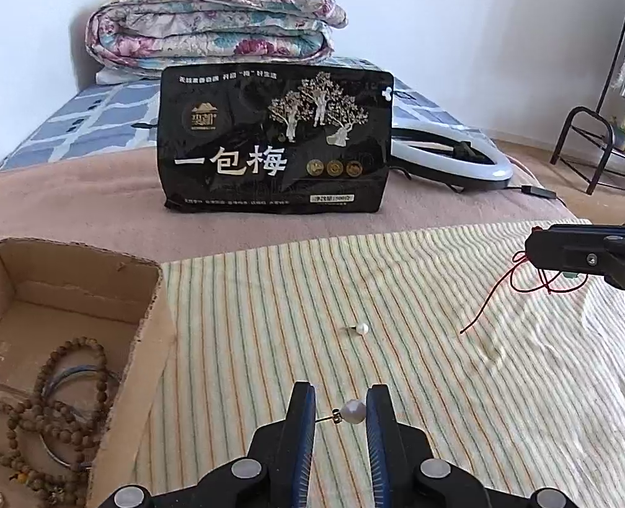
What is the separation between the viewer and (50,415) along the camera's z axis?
180mm

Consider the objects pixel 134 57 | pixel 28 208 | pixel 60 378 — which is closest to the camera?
pixel 60 378

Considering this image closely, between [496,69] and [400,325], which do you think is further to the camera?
[496,69]

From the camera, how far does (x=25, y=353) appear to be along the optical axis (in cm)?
21.3

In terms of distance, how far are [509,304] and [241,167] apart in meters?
0.287

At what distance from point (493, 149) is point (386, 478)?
63.0 cm

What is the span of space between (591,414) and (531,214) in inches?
12.50

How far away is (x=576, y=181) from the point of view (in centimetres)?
161.2

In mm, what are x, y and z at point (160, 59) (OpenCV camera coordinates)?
(-430, -558, 922)

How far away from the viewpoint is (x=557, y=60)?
157.2 cm

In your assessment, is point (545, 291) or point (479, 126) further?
point (479, 126)

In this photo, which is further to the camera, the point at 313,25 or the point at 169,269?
the point at 313,25

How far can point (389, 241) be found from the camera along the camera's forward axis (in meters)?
0.367

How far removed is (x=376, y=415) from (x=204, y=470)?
134mm

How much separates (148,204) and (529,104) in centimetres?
206.7

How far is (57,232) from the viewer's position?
0.340 metres

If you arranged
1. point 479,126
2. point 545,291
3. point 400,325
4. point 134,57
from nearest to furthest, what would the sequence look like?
point 400,325
point 545,291
point 134,57
point 479,126

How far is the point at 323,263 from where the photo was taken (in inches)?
13.02

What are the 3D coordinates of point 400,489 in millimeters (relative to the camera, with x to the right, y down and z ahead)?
(19, 51, 71)

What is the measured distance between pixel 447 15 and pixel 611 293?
5.213 feet

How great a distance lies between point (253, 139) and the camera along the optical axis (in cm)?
36.7

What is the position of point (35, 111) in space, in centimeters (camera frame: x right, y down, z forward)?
(-64.1, -35.0, 67.0)

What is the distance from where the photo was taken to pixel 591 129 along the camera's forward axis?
1.672 metres
